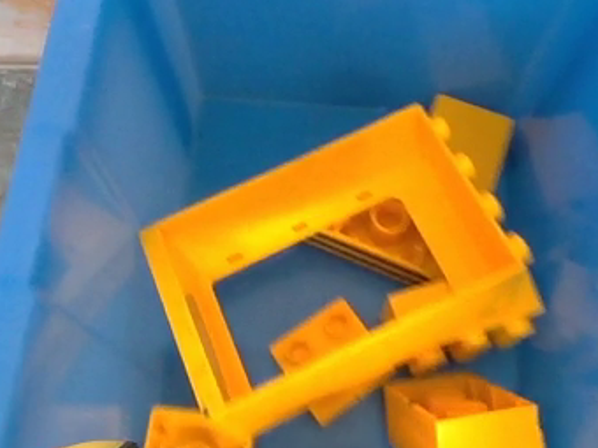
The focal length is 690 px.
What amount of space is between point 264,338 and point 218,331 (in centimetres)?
3.6

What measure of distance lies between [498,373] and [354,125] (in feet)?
0.364

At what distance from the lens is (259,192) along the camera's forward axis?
22.0 centimetres

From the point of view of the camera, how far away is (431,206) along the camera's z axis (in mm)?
216

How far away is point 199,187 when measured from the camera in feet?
0.885

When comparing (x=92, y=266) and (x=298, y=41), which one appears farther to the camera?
(x=298, y=41)

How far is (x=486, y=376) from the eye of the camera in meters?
0.236

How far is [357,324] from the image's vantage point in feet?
0.749

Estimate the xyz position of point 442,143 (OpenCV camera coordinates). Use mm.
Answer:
(44, -25, 209)

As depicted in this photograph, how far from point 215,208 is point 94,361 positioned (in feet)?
0.195

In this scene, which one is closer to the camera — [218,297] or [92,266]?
[92,266]

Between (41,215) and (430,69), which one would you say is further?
(430,69)

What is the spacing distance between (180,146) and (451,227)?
0.344 feet

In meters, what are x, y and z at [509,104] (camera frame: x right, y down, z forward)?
(0.082, -0.047, 0.262)

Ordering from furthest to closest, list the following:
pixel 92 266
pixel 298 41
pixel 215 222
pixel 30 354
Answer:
pixel 298 41 → pixel 215 222 → pixel 92 266 → pixel 30 354

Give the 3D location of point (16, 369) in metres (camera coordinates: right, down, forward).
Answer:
(-0.054, 0.028, 0.140)

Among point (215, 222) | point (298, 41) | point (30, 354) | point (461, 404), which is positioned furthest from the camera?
point (298, 41)

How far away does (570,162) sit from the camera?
0.662 ft

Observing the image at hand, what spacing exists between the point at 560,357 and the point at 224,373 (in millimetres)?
99

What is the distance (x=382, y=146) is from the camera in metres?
0.219

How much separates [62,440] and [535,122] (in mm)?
179

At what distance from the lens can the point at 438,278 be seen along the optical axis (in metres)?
0.232

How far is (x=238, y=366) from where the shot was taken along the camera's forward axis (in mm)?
218
